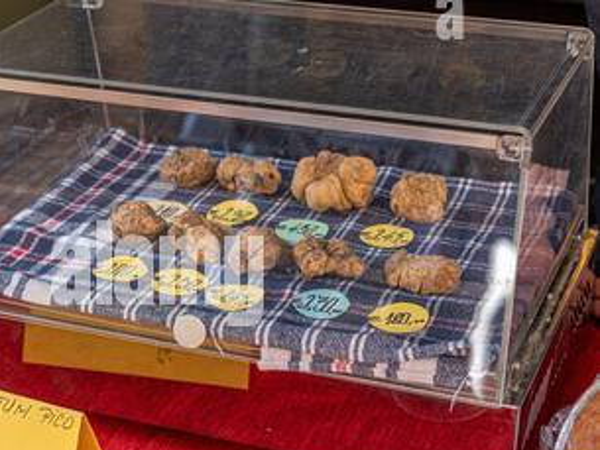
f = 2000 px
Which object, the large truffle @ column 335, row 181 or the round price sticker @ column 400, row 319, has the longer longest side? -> For the large truffle @ column 335, row 181 versus the round price sticker @ column 400, row 319, the larger object is the large truffle.
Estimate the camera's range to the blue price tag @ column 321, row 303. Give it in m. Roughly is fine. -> The distance between the lens and the blue price tag @ column 321, row 303 is 1.6 meters.
